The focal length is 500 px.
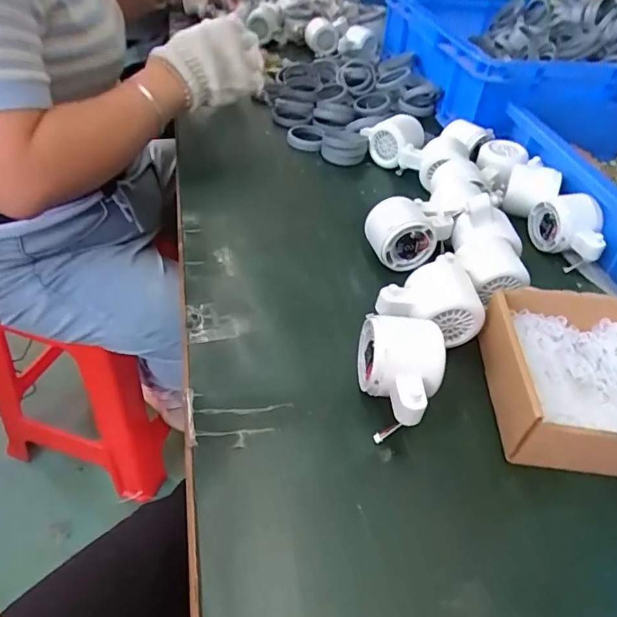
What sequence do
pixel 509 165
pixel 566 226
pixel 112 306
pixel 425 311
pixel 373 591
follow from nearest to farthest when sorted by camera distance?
pixel 373 591 < pixel 425 311 < pixel 566 226 < pixel 509 165 < pixel 112 306

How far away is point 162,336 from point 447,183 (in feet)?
1.350

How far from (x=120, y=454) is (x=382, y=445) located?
84.3 centimetres

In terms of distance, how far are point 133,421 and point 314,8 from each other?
0.970 m

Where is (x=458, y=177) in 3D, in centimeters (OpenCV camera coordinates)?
(16.6, -14.5, 55.1)

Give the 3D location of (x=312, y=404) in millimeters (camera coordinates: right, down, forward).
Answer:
(3, 71, 362)

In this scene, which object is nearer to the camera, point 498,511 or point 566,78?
point 498,511

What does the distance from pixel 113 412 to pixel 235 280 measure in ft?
2.251

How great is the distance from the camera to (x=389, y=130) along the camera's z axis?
0.634 meters

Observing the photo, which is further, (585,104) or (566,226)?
(585,104)

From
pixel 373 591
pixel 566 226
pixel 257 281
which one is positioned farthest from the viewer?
pixel 566 226

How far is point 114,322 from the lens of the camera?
66.2 centimetres

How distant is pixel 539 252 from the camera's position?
53.9 centimetres

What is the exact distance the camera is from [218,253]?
48.3cm

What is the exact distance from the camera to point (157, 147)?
3.031 ft

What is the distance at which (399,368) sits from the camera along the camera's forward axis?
34.2 cm

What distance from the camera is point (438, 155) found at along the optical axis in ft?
1.951

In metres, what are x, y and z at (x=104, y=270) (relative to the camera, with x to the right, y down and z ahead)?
(-0.280, -0.052, 0.683)

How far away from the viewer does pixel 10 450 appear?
1080mm

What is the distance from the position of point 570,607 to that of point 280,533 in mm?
170

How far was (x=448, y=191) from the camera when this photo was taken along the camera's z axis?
21.54 inches

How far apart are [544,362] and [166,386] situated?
721 mm

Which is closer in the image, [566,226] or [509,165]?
[566,226]
